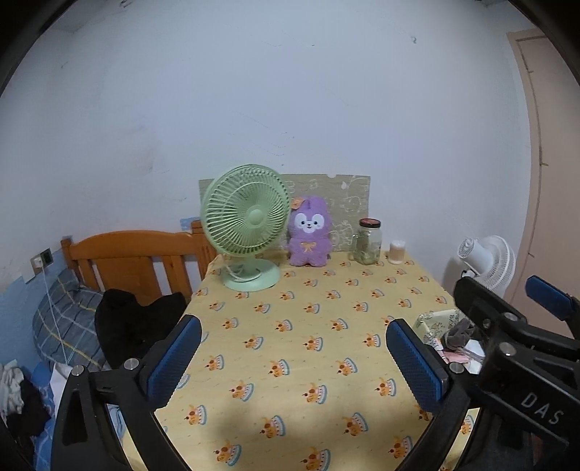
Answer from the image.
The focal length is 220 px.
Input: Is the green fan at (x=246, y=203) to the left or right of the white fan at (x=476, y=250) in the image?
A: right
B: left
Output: B
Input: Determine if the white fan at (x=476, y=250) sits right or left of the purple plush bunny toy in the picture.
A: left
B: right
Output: B
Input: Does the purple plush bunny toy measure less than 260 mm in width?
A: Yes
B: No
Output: A
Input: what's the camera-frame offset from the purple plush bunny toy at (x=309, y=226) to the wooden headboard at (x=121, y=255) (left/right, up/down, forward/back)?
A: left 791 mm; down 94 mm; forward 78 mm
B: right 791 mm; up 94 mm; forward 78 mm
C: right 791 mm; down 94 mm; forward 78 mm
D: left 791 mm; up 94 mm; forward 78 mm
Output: A
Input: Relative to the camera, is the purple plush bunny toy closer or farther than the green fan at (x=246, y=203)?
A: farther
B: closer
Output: A
